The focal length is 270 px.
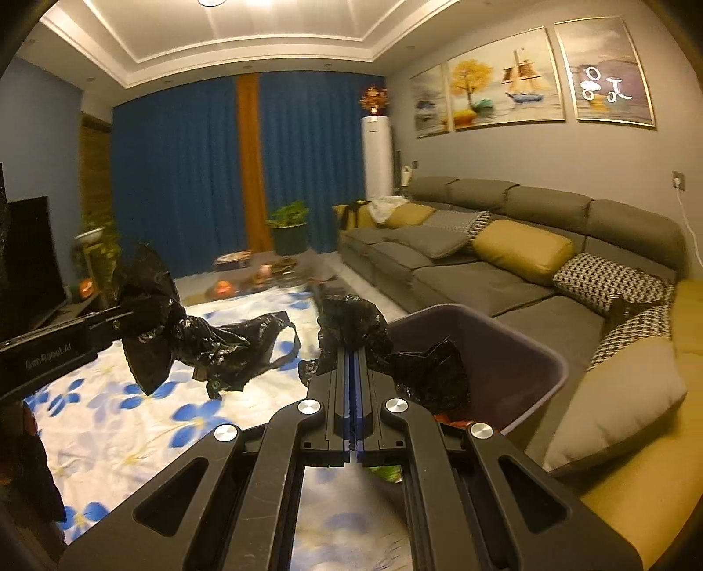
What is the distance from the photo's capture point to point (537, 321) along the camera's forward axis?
0.872m

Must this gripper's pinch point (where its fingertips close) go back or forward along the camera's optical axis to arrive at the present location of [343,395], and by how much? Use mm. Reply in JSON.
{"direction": "back", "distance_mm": 44}

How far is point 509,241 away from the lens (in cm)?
139.0

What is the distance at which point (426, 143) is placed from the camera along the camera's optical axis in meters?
2.583

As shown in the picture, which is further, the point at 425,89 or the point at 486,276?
the point at 425,89

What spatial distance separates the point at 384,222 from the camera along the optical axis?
2550 mm

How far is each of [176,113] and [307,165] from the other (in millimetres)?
1833

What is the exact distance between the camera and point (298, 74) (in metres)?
2.568

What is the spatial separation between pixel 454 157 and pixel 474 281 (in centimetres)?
161.0

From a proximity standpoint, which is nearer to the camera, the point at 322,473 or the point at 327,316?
the point at 327,316

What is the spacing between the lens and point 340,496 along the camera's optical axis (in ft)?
0.612

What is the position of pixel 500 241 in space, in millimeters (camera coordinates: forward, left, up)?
(1453, -913, 279)

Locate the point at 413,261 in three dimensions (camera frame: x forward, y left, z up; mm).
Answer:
(1659, -395, 164)

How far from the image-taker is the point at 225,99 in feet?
7.825

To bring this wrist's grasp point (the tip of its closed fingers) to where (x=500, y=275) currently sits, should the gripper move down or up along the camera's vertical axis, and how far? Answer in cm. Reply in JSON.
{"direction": "up", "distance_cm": 10.2}

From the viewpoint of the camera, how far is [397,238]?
6.605 ft

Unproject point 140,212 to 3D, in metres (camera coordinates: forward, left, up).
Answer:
(2.427, 2.484, 0.892)

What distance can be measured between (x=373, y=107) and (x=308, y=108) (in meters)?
0.804

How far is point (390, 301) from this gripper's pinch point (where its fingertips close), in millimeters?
1856

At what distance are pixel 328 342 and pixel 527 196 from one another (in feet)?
6.224

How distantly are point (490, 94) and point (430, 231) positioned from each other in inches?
53.29

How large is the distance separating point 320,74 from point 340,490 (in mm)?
3803

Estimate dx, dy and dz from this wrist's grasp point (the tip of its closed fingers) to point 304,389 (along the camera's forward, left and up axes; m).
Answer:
(0.196, 0.059, -0.094)

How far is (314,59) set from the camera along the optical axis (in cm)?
227.5

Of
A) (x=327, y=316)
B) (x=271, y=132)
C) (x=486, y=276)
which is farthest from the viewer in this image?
(x=271, y=132)

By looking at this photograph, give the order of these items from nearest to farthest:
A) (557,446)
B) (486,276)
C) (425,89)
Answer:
(557,446)
(486,276)
(425,89)
